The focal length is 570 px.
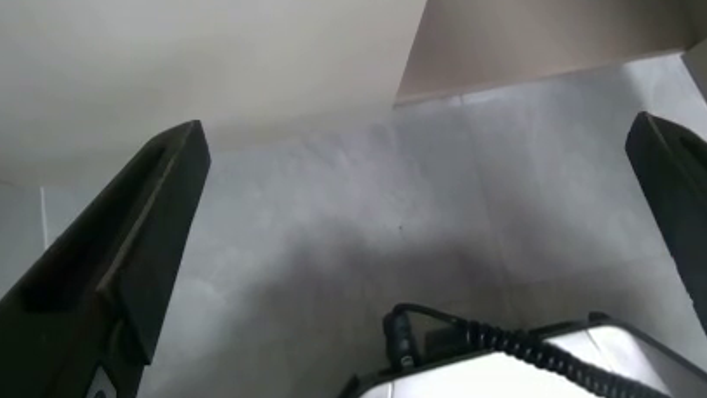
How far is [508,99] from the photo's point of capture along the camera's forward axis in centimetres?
79.4

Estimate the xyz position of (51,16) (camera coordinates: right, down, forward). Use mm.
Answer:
(-148, -90, 279)

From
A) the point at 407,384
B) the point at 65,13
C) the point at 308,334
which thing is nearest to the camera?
the point at 65,13

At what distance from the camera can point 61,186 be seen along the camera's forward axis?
69.2 cm

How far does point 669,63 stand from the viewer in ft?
2.670

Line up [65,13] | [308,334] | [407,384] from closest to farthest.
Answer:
[65,13]
[407,384]
[308,334]

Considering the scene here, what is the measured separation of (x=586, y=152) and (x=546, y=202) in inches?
3.80

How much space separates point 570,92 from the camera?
2.623 feet

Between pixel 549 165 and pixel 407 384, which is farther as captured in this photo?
pixel 549 165

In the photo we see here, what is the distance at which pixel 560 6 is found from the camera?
0.595 metres

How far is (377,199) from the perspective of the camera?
0.761 meters

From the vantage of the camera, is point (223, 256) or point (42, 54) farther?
point (223, 256)

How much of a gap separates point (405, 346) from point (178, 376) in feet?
1.109

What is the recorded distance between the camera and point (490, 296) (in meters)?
0.745

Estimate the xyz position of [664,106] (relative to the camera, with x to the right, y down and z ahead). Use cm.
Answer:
(45.8, -13.5, 80.0)

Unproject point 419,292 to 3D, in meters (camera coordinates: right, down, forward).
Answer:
(0.088, 0.121, 0.743)

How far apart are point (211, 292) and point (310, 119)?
29.4cm

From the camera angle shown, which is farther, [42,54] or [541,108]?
[541,108]

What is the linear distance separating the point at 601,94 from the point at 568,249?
234 millimetres

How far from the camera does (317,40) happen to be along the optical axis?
0.366 metres

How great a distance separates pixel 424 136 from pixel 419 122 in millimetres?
21

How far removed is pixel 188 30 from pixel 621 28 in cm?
48.7

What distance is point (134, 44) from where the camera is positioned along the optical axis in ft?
1.077
